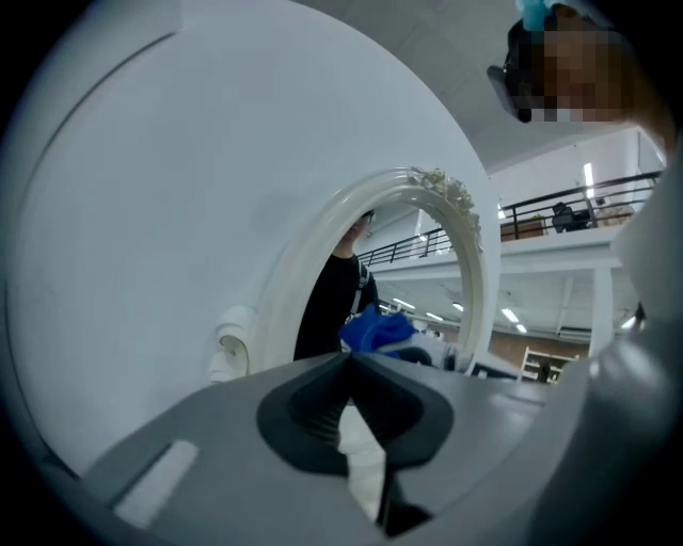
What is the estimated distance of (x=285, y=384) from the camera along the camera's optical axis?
62mm

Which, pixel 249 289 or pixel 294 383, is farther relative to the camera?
pixel 249 289

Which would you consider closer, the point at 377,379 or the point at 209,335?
the point at 377,379

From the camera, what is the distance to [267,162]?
179 mm

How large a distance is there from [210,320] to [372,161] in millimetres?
333

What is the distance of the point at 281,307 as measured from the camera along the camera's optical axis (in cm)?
17.1

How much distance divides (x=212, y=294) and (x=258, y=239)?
3.43 inches

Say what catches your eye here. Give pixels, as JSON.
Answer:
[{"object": "cloth", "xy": [376, 330]}]

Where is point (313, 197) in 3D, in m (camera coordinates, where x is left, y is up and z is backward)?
(0.041, 0.100, -0.199)

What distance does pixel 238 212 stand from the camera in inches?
6.70

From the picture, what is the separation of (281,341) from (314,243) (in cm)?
12.1

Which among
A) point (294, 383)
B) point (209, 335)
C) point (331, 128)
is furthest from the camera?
point (331, 128)

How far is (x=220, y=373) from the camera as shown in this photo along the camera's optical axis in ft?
0.46

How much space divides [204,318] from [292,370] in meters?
0.16

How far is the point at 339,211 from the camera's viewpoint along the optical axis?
0.20 metres

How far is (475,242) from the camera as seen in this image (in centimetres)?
34.4

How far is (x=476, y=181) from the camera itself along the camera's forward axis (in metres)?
0.50

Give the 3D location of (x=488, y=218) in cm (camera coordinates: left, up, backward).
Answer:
(-59.9, 22.9, -51.8)
